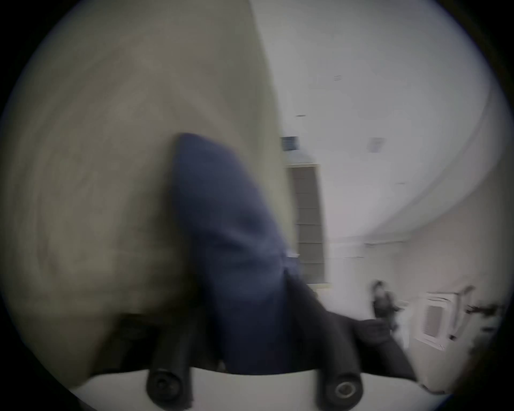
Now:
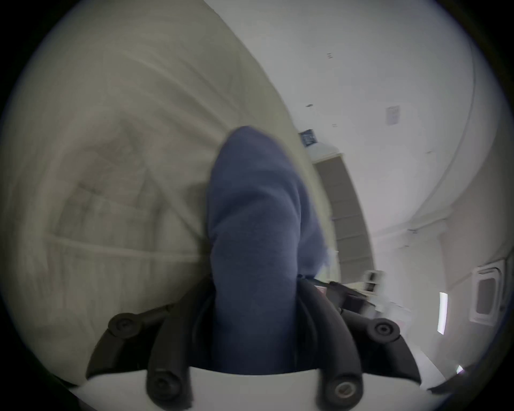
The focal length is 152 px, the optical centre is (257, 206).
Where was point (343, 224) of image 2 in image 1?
[305, 230]
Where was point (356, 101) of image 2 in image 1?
[346, 122]
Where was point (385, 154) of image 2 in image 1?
[358, 173]
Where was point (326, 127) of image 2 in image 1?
[310, 138]
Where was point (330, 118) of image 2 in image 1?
[317, 131]
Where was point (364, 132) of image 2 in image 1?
[344, 150]
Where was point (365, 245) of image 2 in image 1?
[322, 252]
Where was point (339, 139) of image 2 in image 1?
[319, 151]
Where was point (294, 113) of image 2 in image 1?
[285, 118]
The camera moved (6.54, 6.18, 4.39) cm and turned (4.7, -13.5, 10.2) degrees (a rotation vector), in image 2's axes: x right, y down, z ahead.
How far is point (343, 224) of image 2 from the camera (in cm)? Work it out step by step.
Match in image 1: (305, 230)
Lens distortion: too large to triangulate
Depth ≈ 102.5 cm
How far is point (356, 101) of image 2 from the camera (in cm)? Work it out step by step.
Match in image 1: (346, 122)
Lens distortion: too large to triangulate
Depth ≈ 84.7 cm
